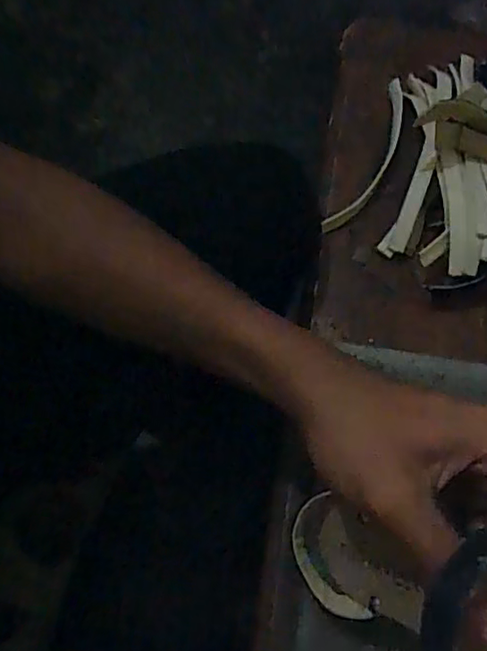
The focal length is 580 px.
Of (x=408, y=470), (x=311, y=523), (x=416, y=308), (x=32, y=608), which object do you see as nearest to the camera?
(x=408, y=470)

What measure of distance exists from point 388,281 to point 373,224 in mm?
46

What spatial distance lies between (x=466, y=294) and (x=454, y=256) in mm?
32

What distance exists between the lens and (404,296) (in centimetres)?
42.6

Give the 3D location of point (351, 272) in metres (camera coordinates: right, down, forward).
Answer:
(0.082, -0.040, 0.436)

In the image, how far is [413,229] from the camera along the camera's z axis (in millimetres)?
427

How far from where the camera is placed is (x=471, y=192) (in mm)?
415

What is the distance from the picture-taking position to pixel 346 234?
0.442m

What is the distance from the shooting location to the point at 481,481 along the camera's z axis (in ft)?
0.802

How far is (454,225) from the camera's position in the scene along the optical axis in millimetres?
412

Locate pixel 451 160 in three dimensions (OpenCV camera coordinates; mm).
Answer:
(155, -122, 428)

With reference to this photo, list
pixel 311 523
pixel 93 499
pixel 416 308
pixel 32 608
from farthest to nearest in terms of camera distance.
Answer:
pixel 93 499, pixel 32 608, pixel 416 308, pixel 311 523

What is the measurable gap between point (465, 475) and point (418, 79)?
36.1 cm

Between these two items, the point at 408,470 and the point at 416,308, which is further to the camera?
the point at 416,308

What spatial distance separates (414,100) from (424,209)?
120 millimetres

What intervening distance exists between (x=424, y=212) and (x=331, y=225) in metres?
0.069

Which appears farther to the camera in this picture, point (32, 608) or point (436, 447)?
point (32, 608)

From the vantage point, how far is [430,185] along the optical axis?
42.8 cm

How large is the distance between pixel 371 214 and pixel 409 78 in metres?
0.134

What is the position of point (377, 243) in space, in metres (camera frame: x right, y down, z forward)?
(0.101, -0.062, 0.436)

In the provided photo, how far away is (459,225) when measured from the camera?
0.412m

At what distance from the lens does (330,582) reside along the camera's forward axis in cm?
33.2

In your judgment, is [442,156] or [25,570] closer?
[442,156]
